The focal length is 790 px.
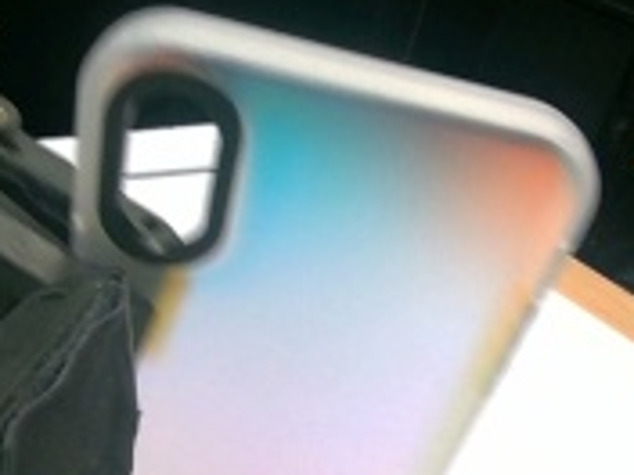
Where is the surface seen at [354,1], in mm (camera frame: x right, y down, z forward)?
(67, -409, 1376)

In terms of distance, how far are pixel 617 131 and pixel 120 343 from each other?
184.5 cm

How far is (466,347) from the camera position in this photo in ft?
0.44

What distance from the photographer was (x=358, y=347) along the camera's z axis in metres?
0.13

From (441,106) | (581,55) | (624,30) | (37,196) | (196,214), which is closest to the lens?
(441,106)

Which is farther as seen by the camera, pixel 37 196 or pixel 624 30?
pixel 624 30

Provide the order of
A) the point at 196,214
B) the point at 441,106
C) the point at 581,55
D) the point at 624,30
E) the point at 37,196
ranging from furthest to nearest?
1. the point at 581,55
2. the point at 624,30
3. the point at 196,214
4. the point at 37,196
5. the point at 441,106

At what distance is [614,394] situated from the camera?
417 mm

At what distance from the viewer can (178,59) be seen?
111 millimetres

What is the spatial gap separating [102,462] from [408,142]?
0.199ft

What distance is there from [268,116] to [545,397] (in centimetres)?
32.9

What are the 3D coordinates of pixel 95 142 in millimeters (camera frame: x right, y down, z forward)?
(-32, -14, 117)

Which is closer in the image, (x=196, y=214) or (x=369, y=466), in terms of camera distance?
(x=369, y=466)

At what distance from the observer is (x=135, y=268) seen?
0.414 feet

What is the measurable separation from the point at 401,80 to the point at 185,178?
0.42m

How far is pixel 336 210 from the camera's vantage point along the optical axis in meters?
0.12

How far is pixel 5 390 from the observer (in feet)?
0.22

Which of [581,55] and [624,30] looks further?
[581,55]

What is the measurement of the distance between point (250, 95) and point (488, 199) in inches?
1.52

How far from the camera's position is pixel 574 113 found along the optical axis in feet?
5.31

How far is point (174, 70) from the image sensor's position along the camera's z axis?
0.11m

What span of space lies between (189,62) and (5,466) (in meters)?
0.07

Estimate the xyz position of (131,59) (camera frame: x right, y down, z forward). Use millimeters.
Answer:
(-26, -25, 111)
